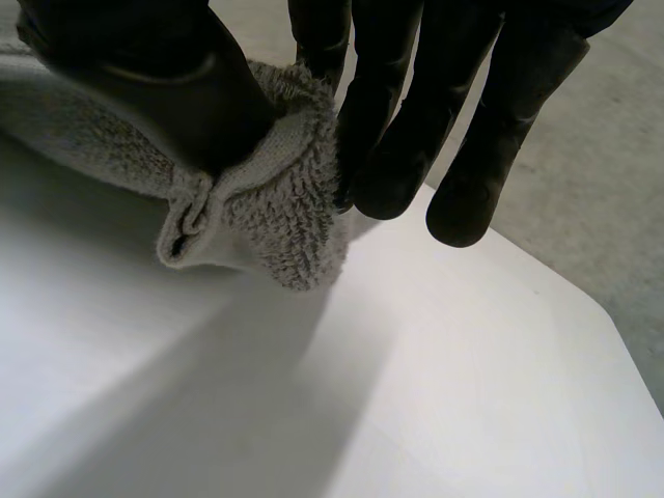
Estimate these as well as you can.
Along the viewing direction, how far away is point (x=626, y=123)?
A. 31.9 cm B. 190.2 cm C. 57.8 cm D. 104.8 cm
C
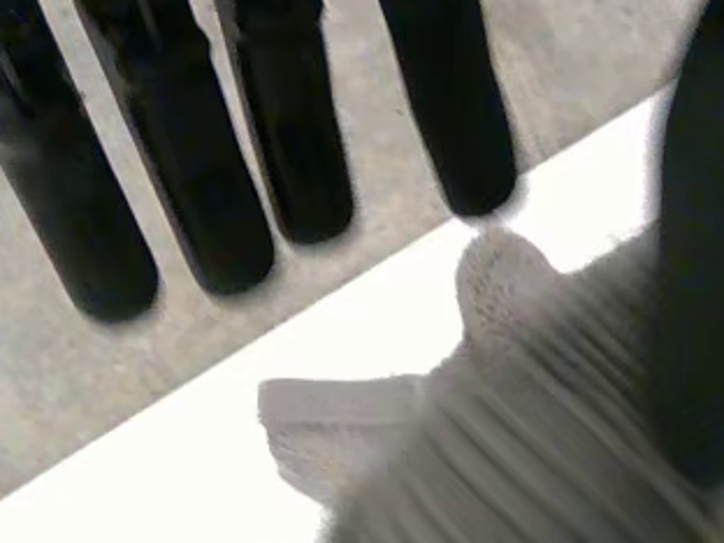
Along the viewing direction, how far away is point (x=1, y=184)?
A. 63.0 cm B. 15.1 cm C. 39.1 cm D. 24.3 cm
A
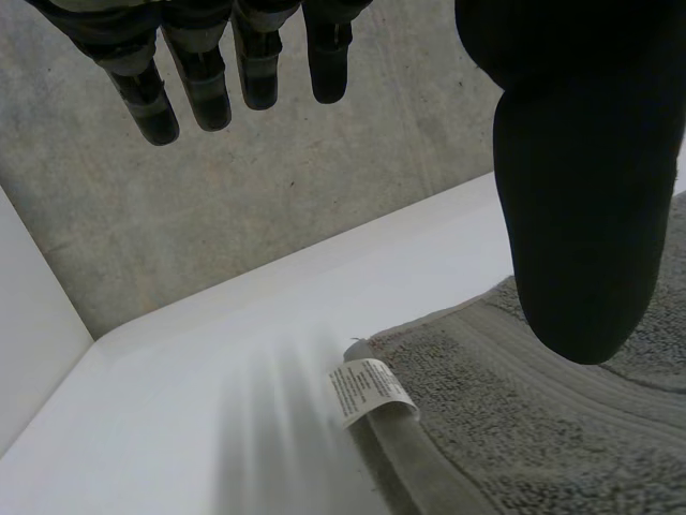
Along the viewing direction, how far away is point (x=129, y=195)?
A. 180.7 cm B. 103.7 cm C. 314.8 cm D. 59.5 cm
D
